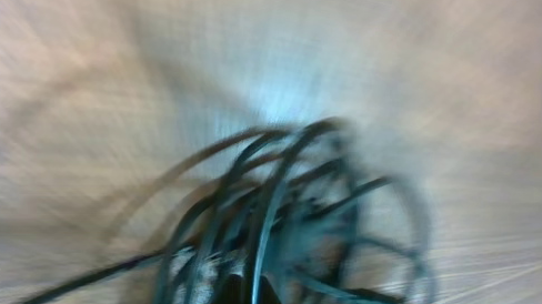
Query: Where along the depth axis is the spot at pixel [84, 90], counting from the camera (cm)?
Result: 9.6 cm.
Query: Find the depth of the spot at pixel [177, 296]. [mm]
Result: 125 mm.
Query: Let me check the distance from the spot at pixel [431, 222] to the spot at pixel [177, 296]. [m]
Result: 0.163 m.
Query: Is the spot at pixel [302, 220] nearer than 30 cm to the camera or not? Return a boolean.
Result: True
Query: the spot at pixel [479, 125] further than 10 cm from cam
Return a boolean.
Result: True
